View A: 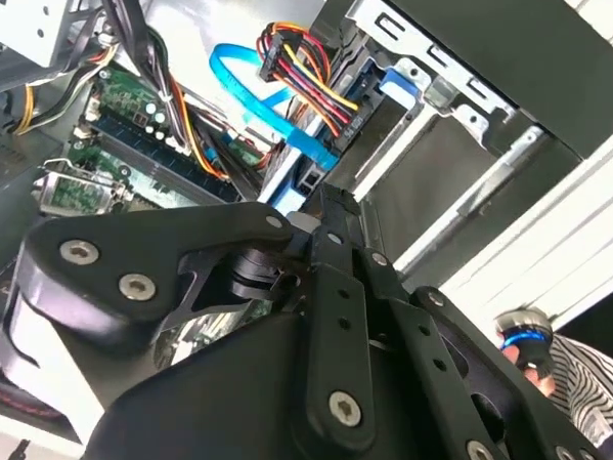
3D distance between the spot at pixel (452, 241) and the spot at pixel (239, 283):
13.0 centimetres.
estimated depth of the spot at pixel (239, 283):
11.1 centimetres.
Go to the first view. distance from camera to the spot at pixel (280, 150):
26.3 centimetres.
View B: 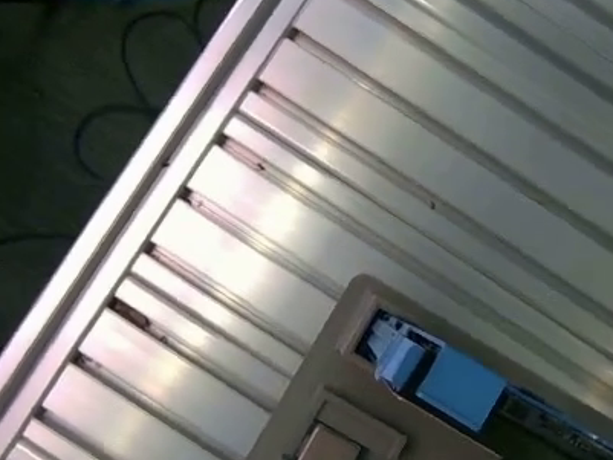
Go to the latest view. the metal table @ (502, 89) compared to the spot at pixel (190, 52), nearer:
The metal table @ (502, 89).
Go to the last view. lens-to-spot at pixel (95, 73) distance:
124.9 centimetres.
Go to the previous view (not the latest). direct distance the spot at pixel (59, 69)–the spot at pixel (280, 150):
14.7 centimetres.
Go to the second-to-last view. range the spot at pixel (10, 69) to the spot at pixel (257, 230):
19.6 centimetres.
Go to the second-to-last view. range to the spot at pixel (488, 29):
15.1 centimetres.
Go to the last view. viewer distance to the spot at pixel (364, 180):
37.7 centimetres.
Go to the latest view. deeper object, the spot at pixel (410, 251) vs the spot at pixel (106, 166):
The spot at pixel (106, 166).
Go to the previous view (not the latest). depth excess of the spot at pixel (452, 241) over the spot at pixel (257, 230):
9.2 centimetres.
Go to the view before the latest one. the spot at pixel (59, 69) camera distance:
25.0 centimetres.
